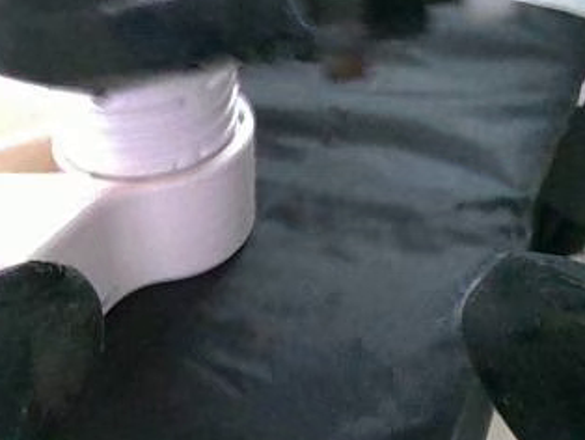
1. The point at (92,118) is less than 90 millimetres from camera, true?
No.
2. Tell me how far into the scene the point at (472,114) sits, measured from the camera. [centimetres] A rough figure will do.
~29 centimetres.
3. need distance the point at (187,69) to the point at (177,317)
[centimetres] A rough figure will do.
~8 centimetres.
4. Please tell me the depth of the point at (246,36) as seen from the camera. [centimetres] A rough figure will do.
~15 centimetres.
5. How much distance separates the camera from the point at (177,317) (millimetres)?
~207 millimetres.
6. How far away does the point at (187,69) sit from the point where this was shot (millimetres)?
~160 millimetres.
